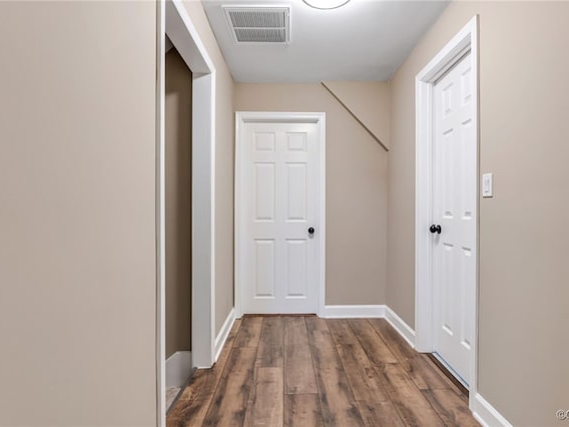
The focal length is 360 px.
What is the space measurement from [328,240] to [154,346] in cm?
228

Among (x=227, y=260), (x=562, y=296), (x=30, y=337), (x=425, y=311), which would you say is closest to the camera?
(x=30, y=337)

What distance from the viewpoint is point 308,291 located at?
3618 mm

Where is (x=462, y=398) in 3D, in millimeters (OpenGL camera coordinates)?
(986, -1024, -1941)

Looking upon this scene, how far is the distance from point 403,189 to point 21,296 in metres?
2.79

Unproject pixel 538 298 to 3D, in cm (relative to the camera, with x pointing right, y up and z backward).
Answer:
(99, -33, -136)

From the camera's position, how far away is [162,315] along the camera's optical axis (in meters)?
1.51

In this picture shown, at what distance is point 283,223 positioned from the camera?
11.8 feet

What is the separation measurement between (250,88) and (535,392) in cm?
315

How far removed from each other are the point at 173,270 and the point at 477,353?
1886mm

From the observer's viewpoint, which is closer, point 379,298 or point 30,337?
point 30,337

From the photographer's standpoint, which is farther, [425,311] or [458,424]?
[425,311]

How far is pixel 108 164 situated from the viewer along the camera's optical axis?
1.07 metres

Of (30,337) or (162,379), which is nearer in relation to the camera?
(30,337)

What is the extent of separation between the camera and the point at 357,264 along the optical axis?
11.5ft

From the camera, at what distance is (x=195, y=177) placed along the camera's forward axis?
238cm

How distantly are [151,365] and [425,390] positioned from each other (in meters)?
1.53

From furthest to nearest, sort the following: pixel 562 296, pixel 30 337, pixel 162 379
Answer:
pixel 162 379, pixel 562 296, pixel 30 337

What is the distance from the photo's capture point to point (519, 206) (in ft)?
4.79

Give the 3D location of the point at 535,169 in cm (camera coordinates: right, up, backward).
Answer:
(99, 17, -137)

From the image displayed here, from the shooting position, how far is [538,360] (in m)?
1.36

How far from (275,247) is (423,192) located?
157 cm

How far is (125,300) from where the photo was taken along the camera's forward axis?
119cm
